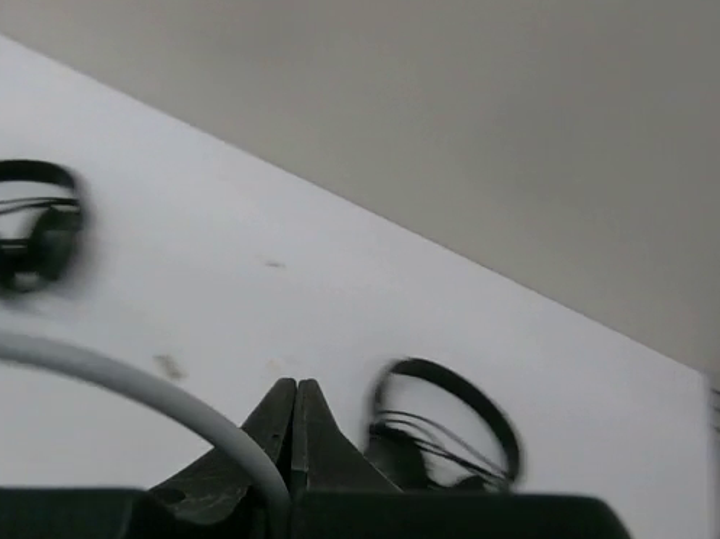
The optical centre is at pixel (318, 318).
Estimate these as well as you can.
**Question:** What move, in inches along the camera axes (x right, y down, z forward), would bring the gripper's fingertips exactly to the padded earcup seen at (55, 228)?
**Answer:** (-8.8, -3.9, 13.7)

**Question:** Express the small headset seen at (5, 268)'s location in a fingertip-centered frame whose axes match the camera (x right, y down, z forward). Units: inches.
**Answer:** (-10.4, -2.5, 13.3)

